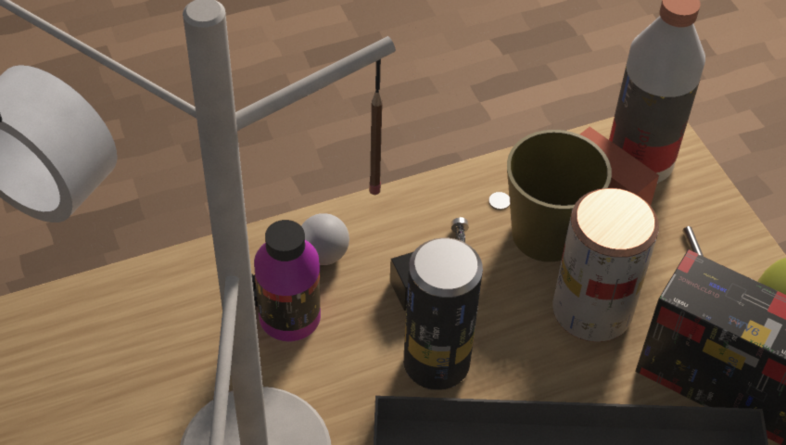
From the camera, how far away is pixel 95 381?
101.7cm

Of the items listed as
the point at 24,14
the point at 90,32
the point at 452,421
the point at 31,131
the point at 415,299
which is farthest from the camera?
the point at 90,32

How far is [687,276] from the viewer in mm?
969

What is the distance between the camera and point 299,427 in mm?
980

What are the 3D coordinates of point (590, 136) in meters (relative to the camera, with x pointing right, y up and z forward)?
(0.172, 0.074, 1.127)

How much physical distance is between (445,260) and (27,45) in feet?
5.100

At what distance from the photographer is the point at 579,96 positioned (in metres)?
2.244

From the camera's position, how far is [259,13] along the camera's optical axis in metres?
2.355

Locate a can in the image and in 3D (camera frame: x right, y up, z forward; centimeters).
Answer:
(441, 312), at (3.5, -6.5, 93.2)

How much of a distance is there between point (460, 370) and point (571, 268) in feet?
0.381

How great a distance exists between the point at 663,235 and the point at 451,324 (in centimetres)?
26.8

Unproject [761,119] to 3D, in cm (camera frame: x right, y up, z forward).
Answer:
(63.0, 17.7, 222.2)

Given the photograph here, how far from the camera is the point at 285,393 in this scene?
3.275ft

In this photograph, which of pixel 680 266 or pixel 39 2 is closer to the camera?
pixel 680 266

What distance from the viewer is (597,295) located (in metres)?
0.999

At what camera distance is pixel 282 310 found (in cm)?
101.1

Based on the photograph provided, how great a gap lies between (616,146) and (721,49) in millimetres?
1292

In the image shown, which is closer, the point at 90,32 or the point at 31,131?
the point at 31,131
